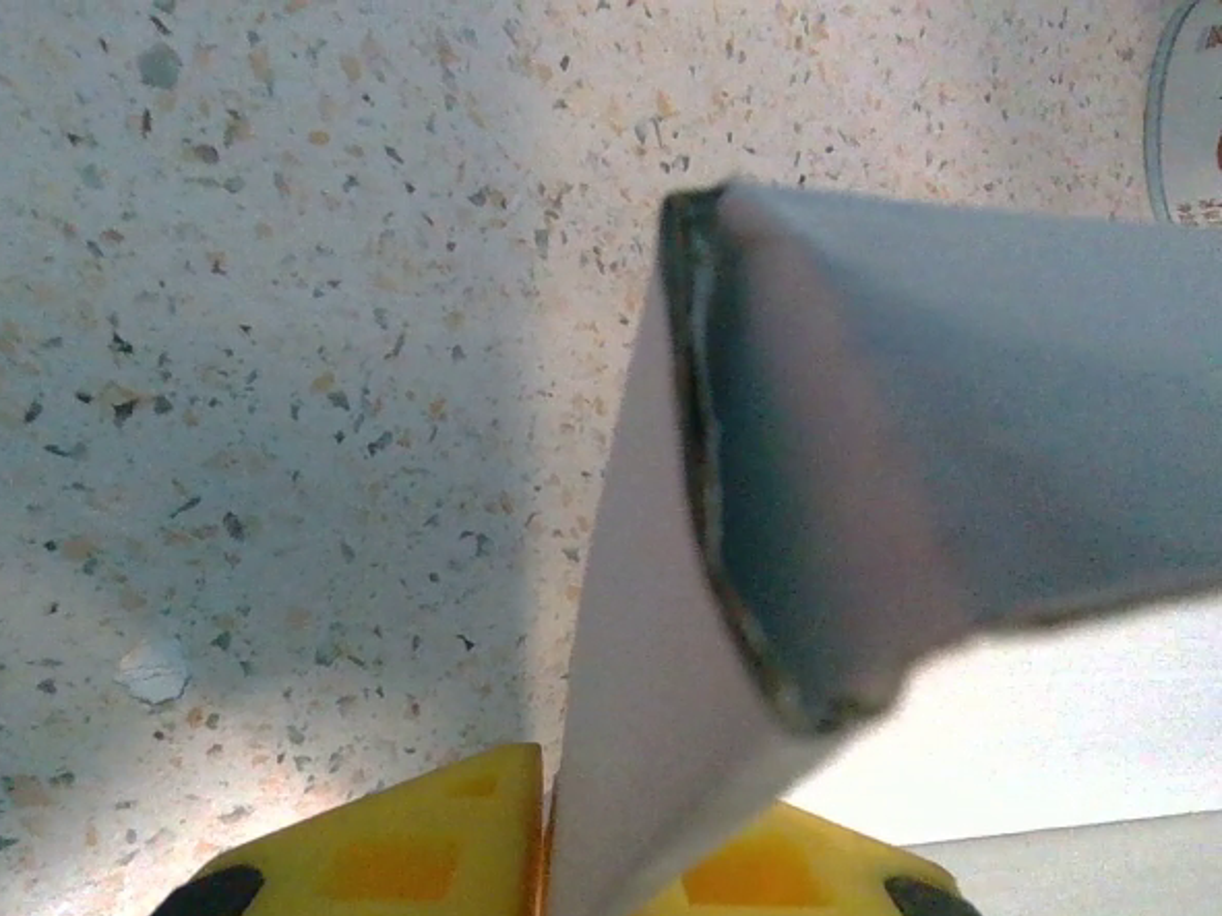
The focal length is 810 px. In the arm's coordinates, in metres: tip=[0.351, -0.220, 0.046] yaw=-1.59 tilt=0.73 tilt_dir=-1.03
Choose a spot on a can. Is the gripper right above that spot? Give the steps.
Can: pixel (1183, 114)
Where the gripper would land: (431, 702)
Error right in the image ≈ 0.233 m
Error up in the image ≈ 0.127 m
Image right, in the arm's axes = (cos(yaw), sin(yaw)) = (cos(-1.59), sin(-1.59)) = (-0.019, -1.000)
Image up, in the arm's axes = (-sin(yaw), cos(yaw)) = (1.000, -0.019)
Move = error right × image right + error up × image up = 0.233 × (-0.019, -1.000) + 0.127 × (1.000, -0.019) = (0.123, -0.235) m
Target = tip + move = (0.351, -0.220) + (0.123, -0.235) = (0.474, -0.455) m
Length of the move = √(0.123² + (-0.235)²) = 0.265 m
Lined up (within 0.02 m)? 0.265 ≥ 0.02, so no
